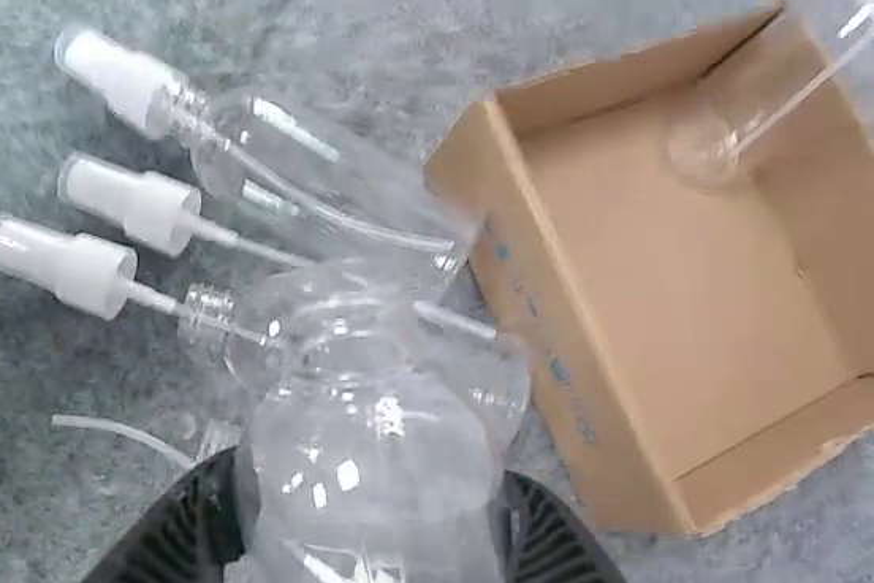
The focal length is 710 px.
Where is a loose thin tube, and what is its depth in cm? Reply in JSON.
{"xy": [117, 428], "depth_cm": 23.7}
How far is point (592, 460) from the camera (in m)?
0.254
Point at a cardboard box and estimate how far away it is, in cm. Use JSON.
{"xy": [581, 392], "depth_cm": 24.3}
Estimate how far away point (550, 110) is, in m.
0.289
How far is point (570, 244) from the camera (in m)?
0.301
